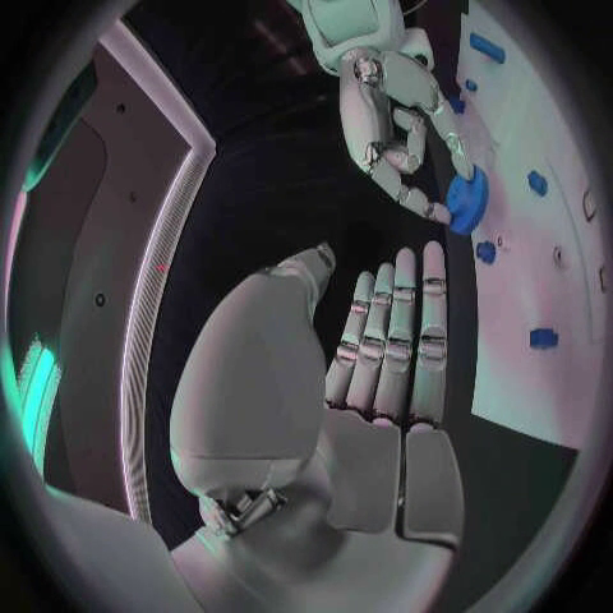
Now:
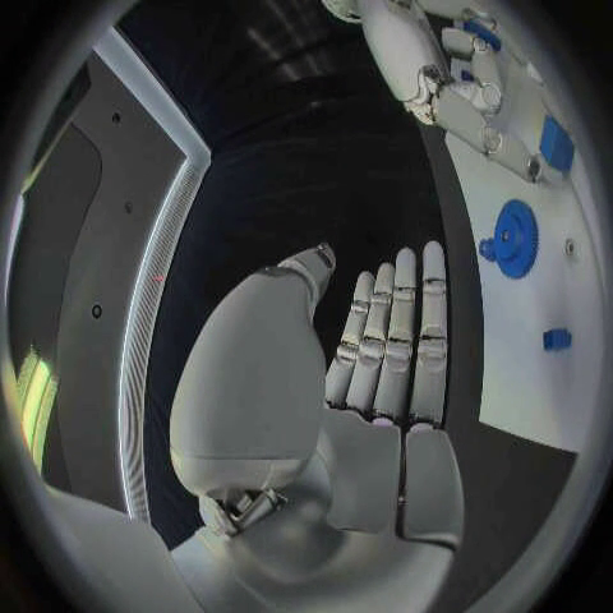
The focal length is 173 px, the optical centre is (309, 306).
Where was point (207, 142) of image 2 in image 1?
[212, 133]
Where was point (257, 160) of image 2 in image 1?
[262, 153]
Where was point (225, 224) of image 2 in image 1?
[230, 215]
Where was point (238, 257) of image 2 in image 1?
[242, 248]
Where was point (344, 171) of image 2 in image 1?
[349, 168]
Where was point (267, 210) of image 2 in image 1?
[272, 203]
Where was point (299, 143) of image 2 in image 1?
[305, 138]
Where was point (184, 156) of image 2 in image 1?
[189, 146]
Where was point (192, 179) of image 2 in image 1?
[196, 170]
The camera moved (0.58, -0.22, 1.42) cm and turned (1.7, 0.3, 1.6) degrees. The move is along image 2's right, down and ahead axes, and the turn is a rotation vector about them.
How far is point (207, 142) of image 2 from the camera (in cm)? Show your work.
In image 1: (212, 133)
Lens distortion: too large to triangulate
Depth ≈ 113.7 cm
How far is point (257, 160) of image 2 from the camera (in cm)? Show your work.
In image 1: (262, 153)
Lens distortion: too large to triangulate
Depth ≈ 91.0 cm
